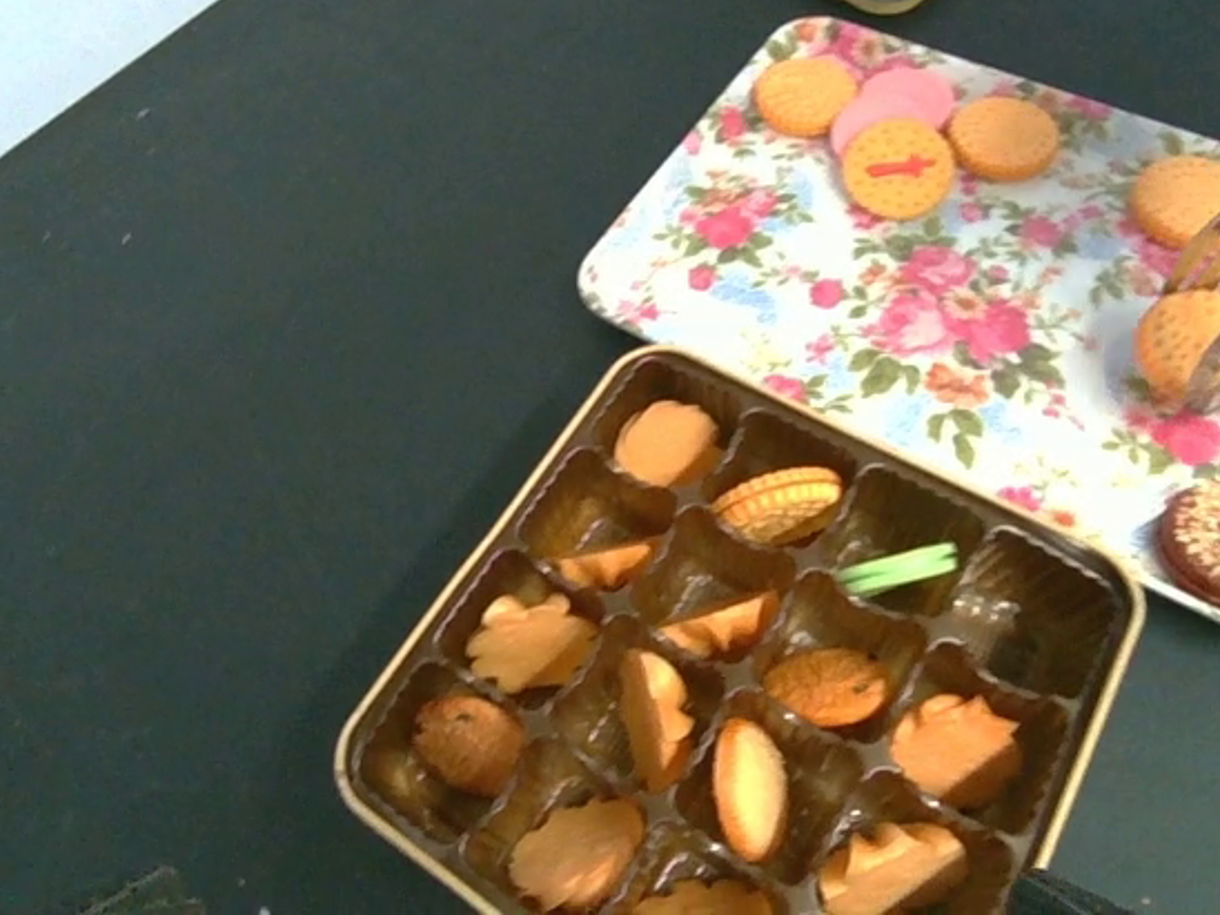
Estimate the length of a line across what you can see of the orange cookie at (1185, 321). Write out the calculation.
Physical size ≈ 3.9 cm
Endpoints: (1146, 381), (1209, 287)
Apparent size = √((1209 − 1146)² + (381 − 287)²) = 113 px
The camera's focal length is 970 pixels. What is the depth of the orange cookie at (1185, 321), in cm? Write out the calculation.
Depth = focal length × physical size ÷ apparent size = 970 × 3.9 ÷ 113 = 33.5 cm
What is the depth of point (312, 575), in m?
0.369
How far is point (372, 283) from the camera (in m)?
0.444
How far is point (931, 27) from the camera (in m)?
0.494
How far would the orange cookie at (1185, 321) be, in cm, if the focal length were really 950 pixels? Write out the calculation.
Depth = focal length × physical size ÷ apparent size = 950 × 3.9 ÷ 113 = 32.8 cm
